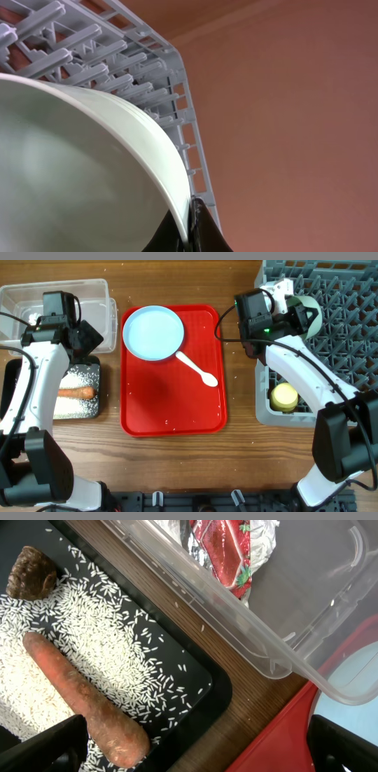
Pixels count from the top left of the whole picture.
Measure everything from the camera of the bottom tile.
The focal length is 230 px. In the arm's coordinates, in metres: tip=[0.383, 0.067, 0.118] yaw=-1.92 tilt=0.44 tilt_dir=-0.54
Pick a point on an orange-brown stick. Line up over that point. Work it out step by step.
Orange-brown stick: at (80, 698)
Going straight down, the gripper lands at: (185, 678)
Offset right in the image ≈ -0.089 m
Offset up in the image ≈ -0.012 m
Image right, in the arm's axes = (cos(yaw), sin(yaw)) = (cos(-1.92), sin(-1.92)) = (-0.342, -0.940)
Image up, in the arm's axes = (-sin(yaw), cos(yaw)) = (0.940, -0.342)
Move = offset right × image right + offset up × image up = -0.089 × (-0.342, -0.940) + (-0.012) × (0.940, -0.342) = (0.019, 0.088) m
New position = tip + move = (0.383, 0.067) + (0.019, 0.088) = (0.402, 0.155) m
Length of the move = √(0.019² + 0.088²) = 0.090 m
Lined up before the move (within 0.02 m)? 0.090 ≥ 0.02, so no
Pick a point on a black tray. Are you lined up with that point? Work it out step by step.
Black tray: at (206, 688)
Going straight down, the gripper lands at: (185, 678)
Offset right in the image ≈ 0.020 m
Offset up in the image ≈ -0.010 m
Image right, in the arm's axes = (cos(yaw), sin(yaw)) = (cos(-1.92), sin(-1.92)) = (-0.342, -0.940)
Image up, in the arm's axes = (-sin(yaw), cos(yaw)) = (0.940, -0.342)
Move = offset right × image right + offset up × image up = 0.020 × (-0.342, -0.940) + (-0.010) × (0.940, -0.342) = (-0.016, -0.015) m
New position = tip + move = (0.383, 0.067) + (-0.016, -0.015) = (0.367, 0.052) m
Length of the move = √((-0.016)² + (-0.015)²) = 0.022 m
Lined up (within 0.02 m)? 0.022 ≥ 0.02, so no
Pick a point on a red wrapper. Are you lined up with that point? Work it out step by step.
Red wrapper: at (220, 549)
Going straight down, the gripper lands at: (185, 678)
Offset right in the image ≈ 0.025 m
Offset up in the image ≈ 0.111 m
Image right, in the arm's axes = (cos(yaw), sin(yaw)) = (cos(-1.92), sin(-1.92)) = (-0.342, -0.940)
Image up, in the arm's axes = (-sin(yaw), cos(yaw)) = (0.940, -0.342)
Move = offset right × image right + offset up × image up = 0.025 × (-0.342, -0.940) + 0.111 × (0.940, -0.342) = (0.096, -0.061) m
New position = tip + move = (0.383, 0.067) + (0.096, -0.061) = (0.479, 0.006) m
Length of the move = √(0.096² + (-0.061)²) = 0.114 m
Lined up (within 0.02 m)? 0.114 ≥ 0.02, so no
